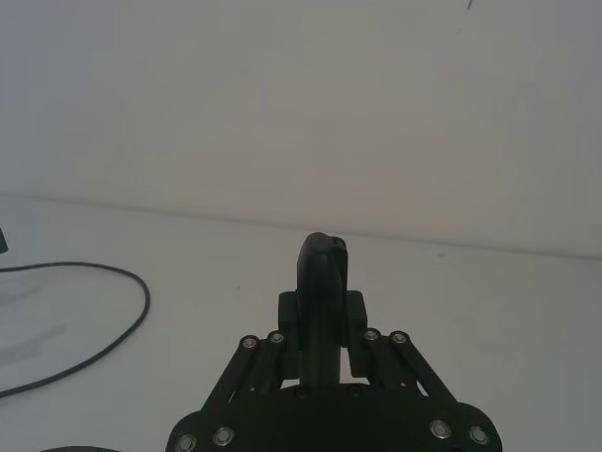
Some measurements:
Tell me: the spot at (442, 355) or the spot at (294, 279), which is nearer the camera?
Options: the spot at (442, 355) | the spot at (294, 279)
the spot at (442, 355)
From where the camera stands, is the spot at (457, 418) or the spot at (215, 353) closer?
Options: the spot at (215, 353) | the spot at (457, 418)
the spot at (457, 418)
quick check: the spot at (494, 318) or the spot at (140, 436) closer to cam?
Options: the spot at (494, 318) | the spot at (140, 436)
the spot at (140, 436)
Estimate depth: the spot at (237, 125).
Options: 54.8 cm | 14.4 cm | 28.1 cm
54.8 cm
Find the real distance, not the image one, between the spot at (457, 418) and the spot at (237, 125).
Options: 431.0 cm | 210.8 cm | 103.1 cm | 50.4 cm
50.4 cm
Distance from the spot at (294, 279) to the spot at (140, 436)?
Options: 32.9 cm | 23.4 cm
23.4 cm
how far away is the spot at (215, 353) from the spot at (494, 318)
Options: 29.2 cm | 16.5 cm | 51.6 cm
29.2 cm
